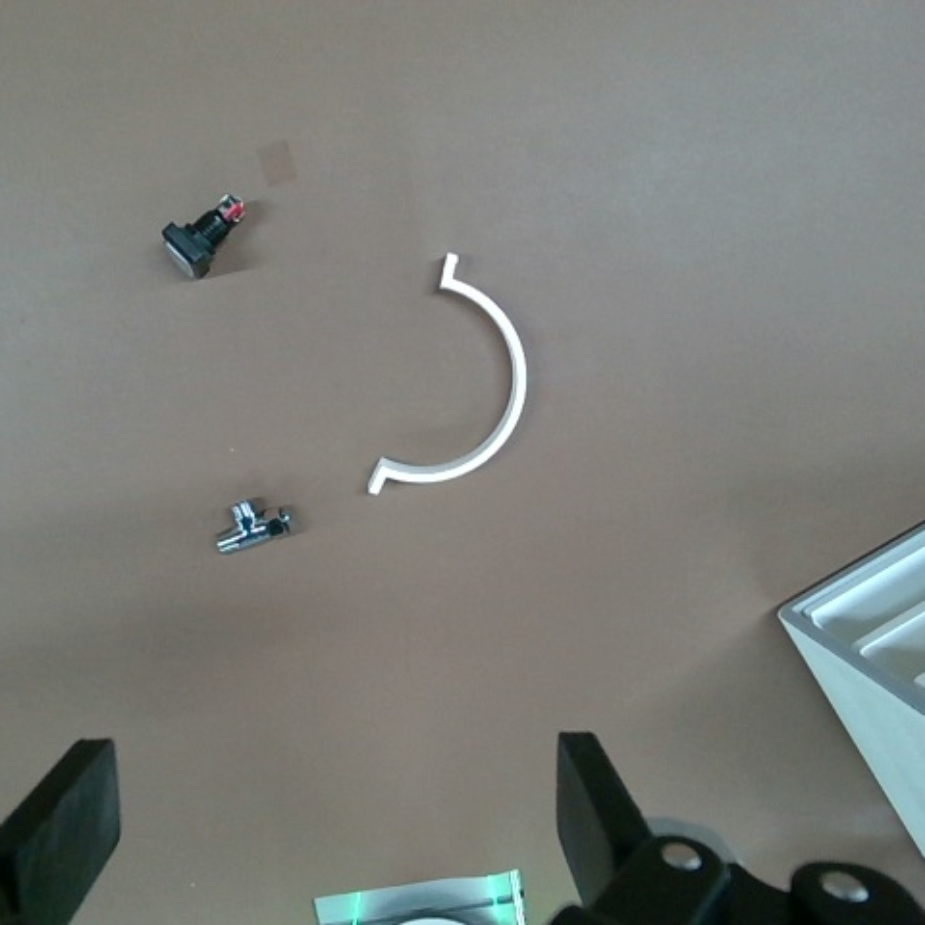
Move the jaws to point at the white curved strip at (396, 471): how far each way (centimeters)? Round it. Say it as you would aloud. two centimetres right / two centimetres up
